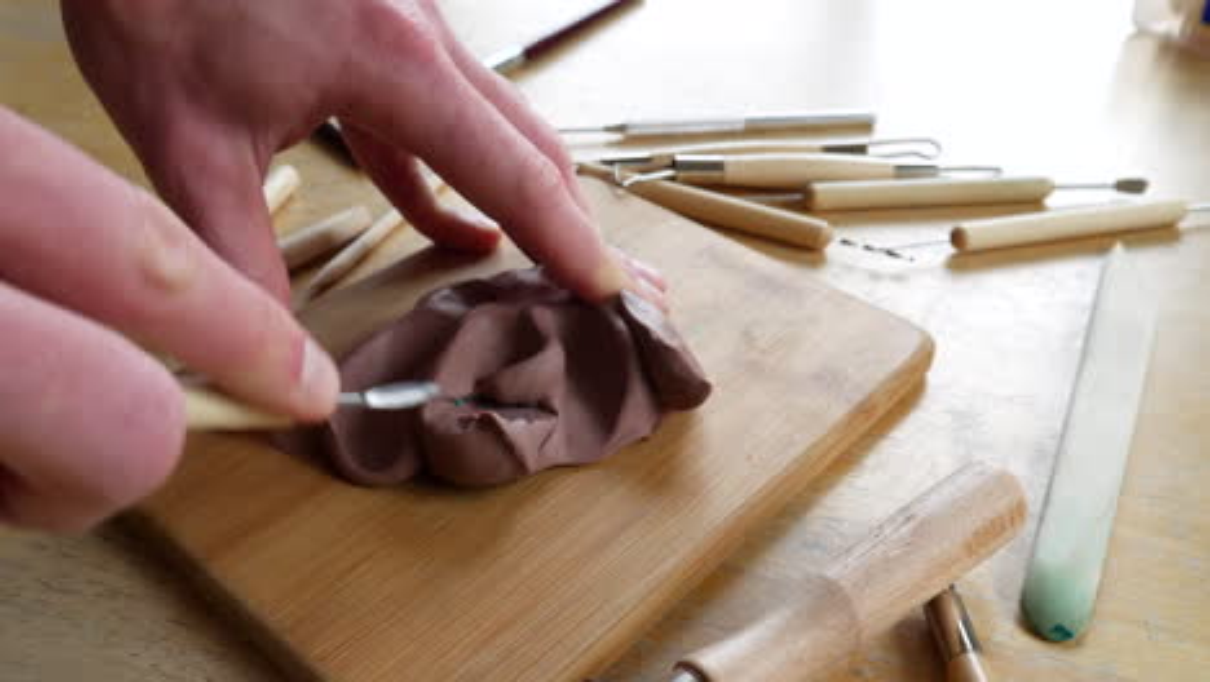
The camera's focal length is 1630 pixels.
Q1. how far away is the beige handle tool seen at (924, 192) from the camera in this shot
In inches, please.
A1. 25.6 inches.

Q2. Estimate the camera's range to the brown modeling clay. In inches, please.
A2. 19.9 inches.

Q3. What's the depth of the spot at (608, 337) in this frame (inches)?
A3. 20.7 inches.

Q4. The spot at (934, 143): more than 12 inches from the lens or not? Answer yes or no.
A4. Yes.

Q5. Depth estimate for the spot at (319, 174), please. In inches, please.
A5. 26.2 inches.

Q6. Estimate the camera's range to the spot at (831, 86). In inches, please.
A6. 29.4 inches.

